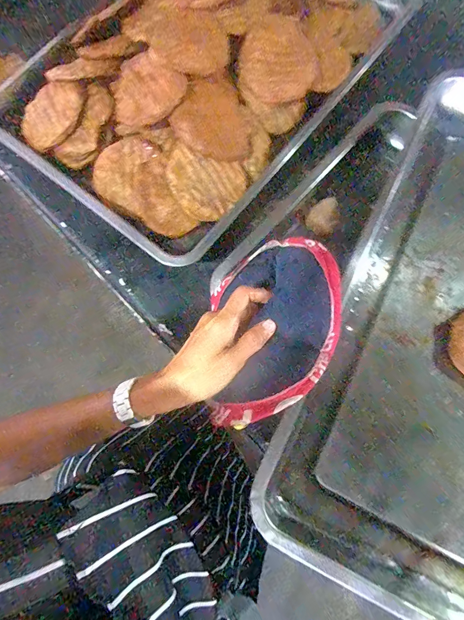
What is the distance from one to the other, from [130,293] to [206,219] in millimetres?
145

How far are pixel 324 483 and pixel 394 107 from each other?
48.1 cm

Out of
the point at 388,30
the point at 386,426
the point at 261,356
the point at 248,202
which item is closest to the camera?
the point at 261,356

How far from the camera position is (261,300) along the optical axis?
34.1 cm

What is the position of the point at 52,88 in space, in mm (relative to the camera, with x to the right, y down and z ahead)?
(-241, -298, 464)

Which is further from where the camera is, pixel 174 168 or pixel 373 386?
pixel 174 168

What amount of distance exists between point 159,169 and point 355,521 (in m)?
0.463

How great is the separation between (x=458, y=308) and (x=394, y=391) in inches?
5.00

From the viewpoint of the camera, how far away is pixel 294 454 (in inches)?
13.96

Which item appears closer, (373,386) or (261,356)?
(261,356)

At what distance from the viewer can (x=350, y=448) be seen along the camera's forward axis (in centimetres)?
37.0

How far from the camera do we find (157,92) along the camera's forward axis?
0.421 meters

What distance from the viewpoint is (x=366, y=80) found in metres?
0.478

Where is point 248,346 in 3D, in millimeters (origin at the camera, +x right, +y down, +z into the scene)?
(15, 33, 322)

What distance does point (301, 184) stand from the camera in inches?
17.68

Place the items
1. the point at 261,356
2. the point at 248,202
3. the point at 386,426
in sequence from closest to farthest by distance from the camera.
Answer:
the point at 261,356 < the point at 386,426 < the point at 248,202

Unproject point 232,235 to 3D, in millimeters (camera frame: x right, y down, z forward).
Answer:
(1, -94, 435)

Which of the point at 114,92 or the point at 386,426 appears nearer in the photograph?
the point at 386,426

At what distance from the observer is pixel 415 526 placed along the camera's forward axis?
1.164 ft

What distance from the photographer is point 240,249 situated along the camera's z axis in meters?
0.430

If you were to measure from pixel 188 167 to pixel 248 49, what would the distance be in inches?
7.03

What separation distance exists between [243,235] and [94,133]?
25.2 centimetres

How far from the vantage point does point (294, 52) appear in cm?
44.6
